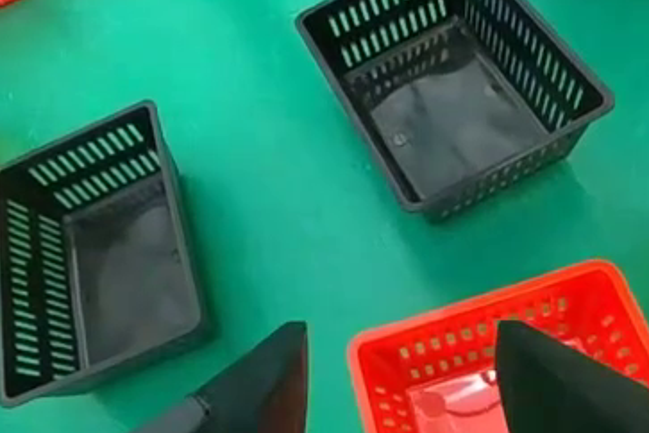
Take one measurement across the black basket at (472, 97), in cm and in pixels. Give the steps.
Actual size ≈ 12.0 cm
Edge pixels: (359, 129), (542, 20)
Apparent size = √((542 − 359)² + (129 − 20)²) = 213 px
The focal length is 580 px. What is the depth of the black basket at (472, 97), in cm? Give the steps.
Distance = focal length × actual size / apparent size = 580 × 12.0 / 213 = 32.7 cm
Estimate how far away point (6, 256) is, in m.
0.321
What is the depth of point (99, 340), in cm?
34.4
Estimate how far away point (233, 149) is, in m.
0.380
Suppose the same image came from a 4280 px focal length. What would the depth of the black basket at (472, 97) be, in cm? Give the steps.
Distance = focal length × actual size / apparent size = 4280 × 12.0 / 213 = 241.1 cm
